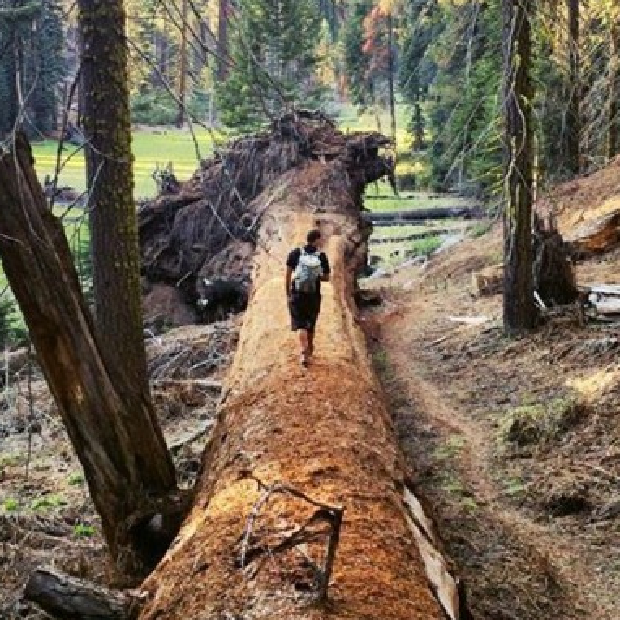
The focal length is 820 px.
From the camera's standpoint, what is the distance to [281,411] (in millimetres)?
6391

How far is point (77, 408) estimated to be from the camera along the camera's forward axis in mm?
5304

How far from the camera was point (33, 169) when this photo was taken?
512 cm

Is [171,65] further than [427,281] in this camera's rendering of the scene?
No

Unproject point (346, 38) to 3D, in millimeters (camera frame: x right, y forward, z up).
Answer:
(2222, 48894, 16555)

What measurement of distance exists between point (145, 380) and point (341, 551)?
2852 millimetres

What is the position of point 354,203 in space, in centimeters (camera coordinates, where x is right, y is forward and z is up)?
(84, 1537, 200)

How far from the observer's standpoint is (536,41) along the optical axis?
34.5 ft

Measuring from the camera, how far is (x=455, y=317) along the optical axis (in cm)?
1195

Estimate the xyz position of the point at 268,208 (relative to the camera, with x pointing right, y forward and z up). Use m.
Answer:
(-0.72, 14.19, 1.76)

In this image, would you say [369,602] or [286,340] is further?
[286,340]

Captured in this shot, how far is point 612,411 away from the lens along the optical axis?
716cm

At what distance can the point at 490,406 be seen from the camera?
8.37m

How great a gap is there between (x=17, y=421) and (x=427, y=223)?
18.5m

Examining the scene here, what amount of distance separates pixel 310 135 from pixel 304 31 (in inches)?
822

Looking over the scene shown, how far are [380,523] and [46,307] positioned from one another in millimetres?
2372

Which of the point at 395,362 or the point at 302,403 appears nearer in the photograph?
the point at 302,403

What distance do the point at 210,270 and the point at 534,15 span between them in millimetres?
7604

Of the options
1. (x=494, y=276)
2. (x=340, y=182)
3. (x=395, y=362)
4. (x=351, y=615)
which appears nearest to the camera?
(x=351, y=615)

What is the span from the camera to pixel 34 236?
16.3 feet

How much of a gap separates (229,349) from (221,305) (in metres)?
3.18

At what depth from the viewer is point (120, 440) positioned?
215 inches

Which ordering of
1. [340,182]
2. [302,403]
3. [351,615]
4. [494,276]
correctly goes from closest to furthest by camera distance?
1. [351,615]
2. [302,403]
3. [494,276]
4. [340,182]
